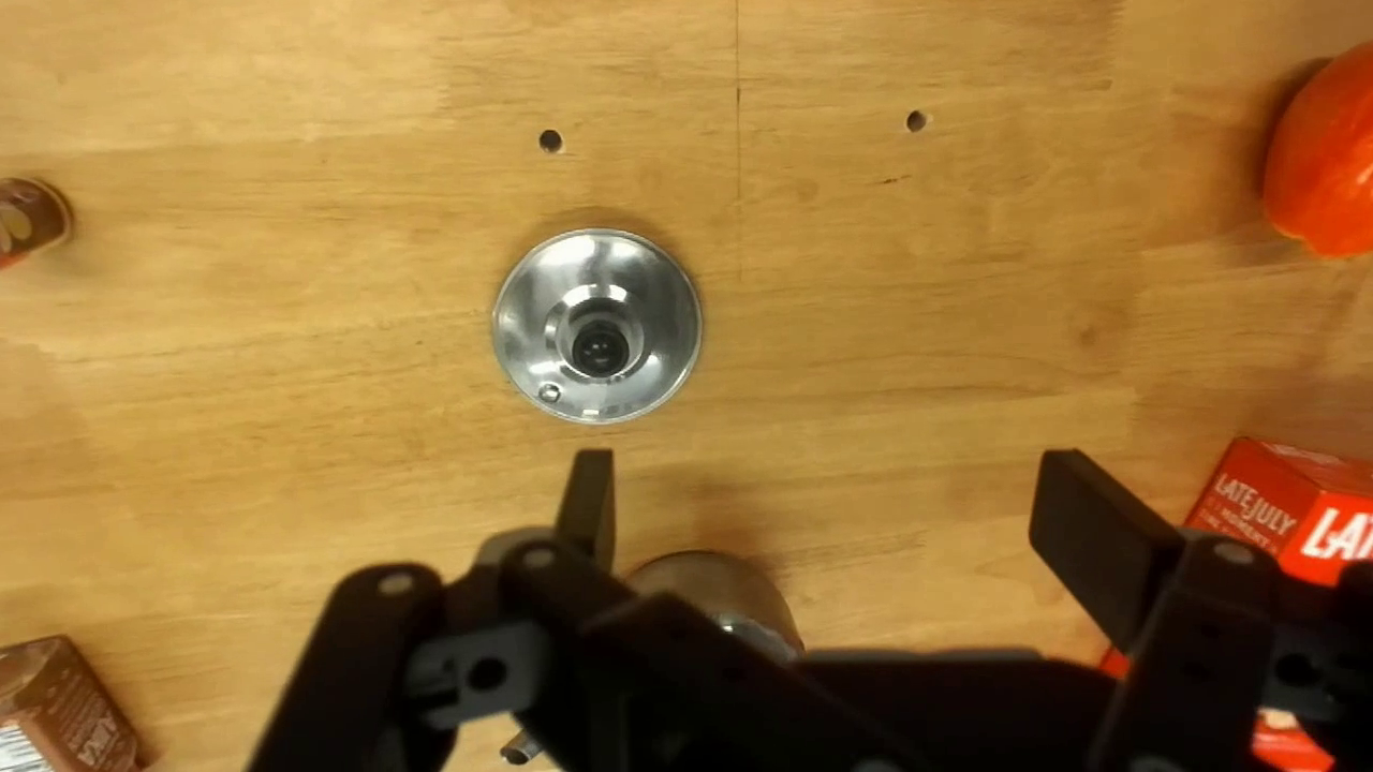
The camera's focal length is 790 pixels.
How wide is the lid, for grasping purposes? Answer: 94 mm
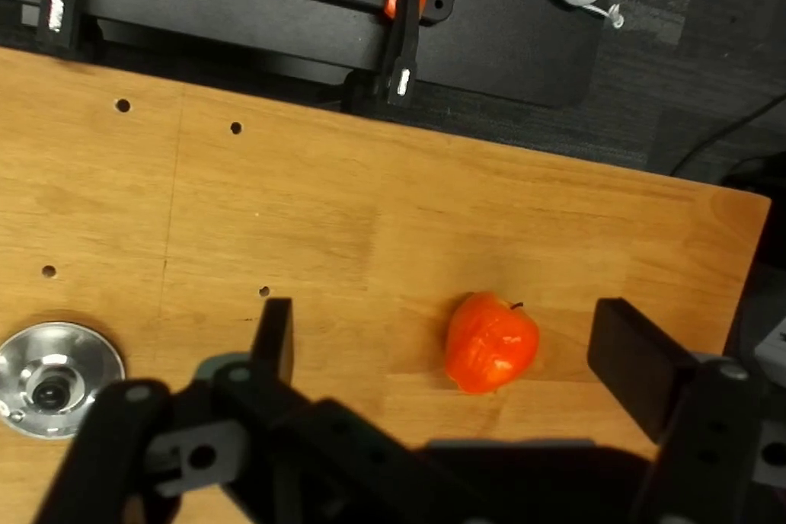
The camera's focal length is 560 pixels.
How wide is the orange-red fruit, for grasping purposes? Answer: 77 mm
